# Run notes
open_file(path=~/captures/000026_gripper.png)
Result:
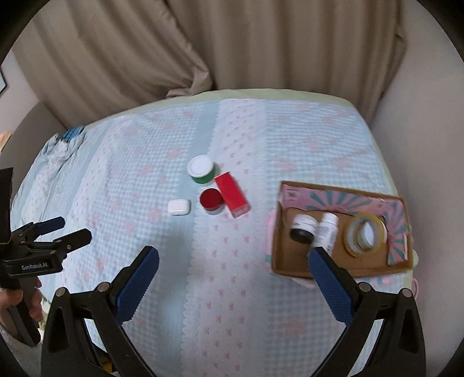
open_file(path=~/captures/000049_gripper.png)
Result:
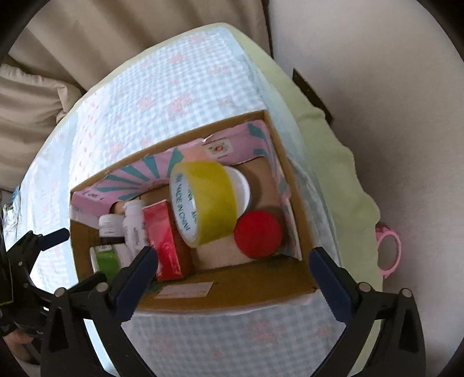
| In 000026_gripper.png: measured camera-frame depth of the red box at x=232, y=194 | 40 cm |
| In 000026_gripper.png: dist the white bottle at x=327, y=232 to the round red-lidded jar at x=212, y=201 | 26 cm |
